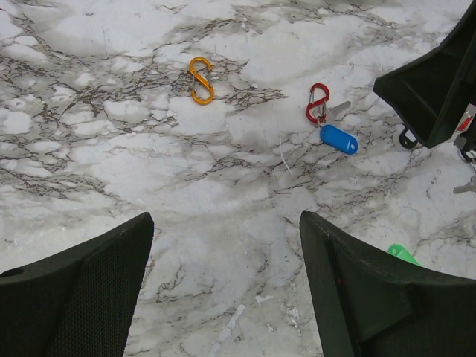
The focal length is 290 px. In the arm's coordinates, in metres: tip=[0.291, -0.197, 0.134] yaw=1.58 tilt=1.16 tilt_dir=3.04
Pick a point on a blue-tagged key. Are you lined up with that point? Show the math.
Blue-tagged key: at (332, 135)
Going straight down, the gripper lands at: (199, 238)
Error right in the image ≈ 0.140 m
Error up in the image ≈ 0.110 m
Image right, in the arm's axes = (cos(yaw), sin(yaw)) = (cos(1.58), sin(1.58)) = (-0.009, 1.000)
Image up, in the arm's axes = (-sin(yaw), cos(yaw)) = (-1.000, -0.009)
Move = error right × image right + error up × image up = 0.140 × (-0.009, 1.000) + 0.110 × (-1.000, -0.009) = (-0.111, 0.139) m
Target = tip + move = (0.291, -0.197) + (-0.111, 0.139) = (0.180, -0.058) m
Length of the move = √((-0.111)² + 0.139²) = 0.178 m
Lined up (within 0.02 m)? 0.178 ≥ 0.02, so no
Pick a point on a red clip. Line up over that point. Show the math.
Red clip: at (320, 103)
Going straight down, the gripper lands at: (199, 238)
Error right in the image ≈ 0.128 m
Error up in the image ≈ 0.148 m
Image right, in the arm's axes = (cos(yaw), sin(yaw)) = (cos(1.58), sin(1.58)) = (-0.009, 1.000)
Image up, in the arm's axes = (-sin(yaw), cos(yaw)) = (-1.000, -0.009)
Move = error right × image right + error up × image up = 0.128 × (-0.009, 1.000) + 0.148 × (-1.000, -0.009) = (-0.149, 0.127) m
Target = tip + move = (0.291, -0.197) + (-0.149, 0.127) = (0.142, -0.070) m
Length of the move = √((-0.149)² + 0.127²) = 0.196 m
Lined up already (within 0.02 m)? 0.196 ≥ 0.02, so no
